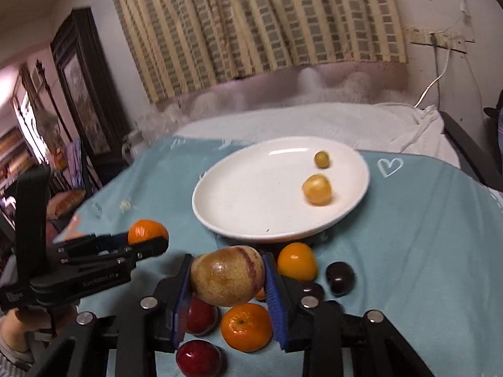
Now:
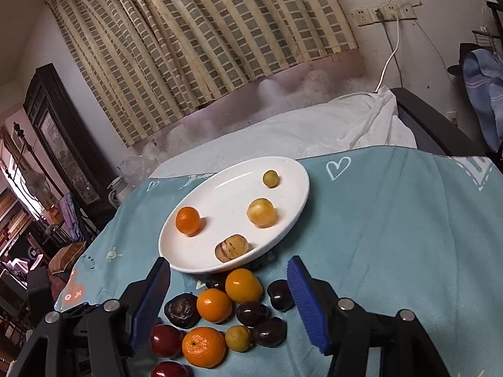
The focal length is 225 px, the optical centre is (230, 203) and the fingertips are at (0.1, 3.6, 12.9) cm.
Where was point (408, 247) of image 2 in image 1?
[457, 255]
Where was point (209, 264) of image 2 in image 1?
[253, 231]
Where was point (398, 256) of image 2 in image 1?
[449, 261]
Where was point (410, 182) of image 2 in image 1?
[458, 197]
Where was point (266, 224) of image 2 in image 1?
[320, 202]
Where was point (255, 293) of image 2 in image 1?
[312, 272]
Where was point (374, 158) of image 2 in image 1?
[426, 167]
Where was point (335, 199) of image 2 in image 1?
[390, 195]
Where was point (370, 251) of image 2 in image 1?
[426, 251]
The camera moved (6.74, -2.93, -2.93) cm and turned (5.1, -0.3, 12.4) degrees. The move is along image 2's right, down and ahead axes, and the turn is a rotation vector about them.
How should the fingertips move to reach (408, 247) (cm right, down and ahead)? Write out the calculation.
Match in image 1: (457, 255)
Lens distortion: too large to triangulate
Depth by eye ≈ 15.7 cm
Right of the camera ≈ 16.5 cm
Down from the camera ≈ 4.0 cm
Offset = (right, down, depth) - fingertips = (16.5, 4.0, 15.7) - (0.1, 3.6, 12.9) = (16.4, 0.4, 2.8) cm
Would closing now pinch that exact spot? no
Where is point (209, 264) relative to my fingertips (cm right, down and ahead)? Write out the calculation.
Match in image 1: (253, 231)
Lens distortion: small
Corrected for the turn = (253, 231) rotated by (-5.1, 0.3, -12.4) degrees = (262, 246)
Parallax in x = 262 - 209 = 53 px
Pixels from centre = 262 - 230 = 32 px
Depth = (focal length * move right - pixels from centre * move ahead) / parallax = (225 * 6.74 - 32 * (-2.93)) / 53 = (1516.5 - (-93.76)) / 53 = 1610.26 / 53 = 30.4 cm
Right of the camera ≈ -2.9 cm
Down from the camera ≈ 8.4 cm
Offset = (right, down, depth) - fingertips = (-2.9, 8.4, 30.4) - (0.1, 3.6, 12.9) = (-3.0, 4.8, 17.5) cm
Would closing now pinch that exact spot? no
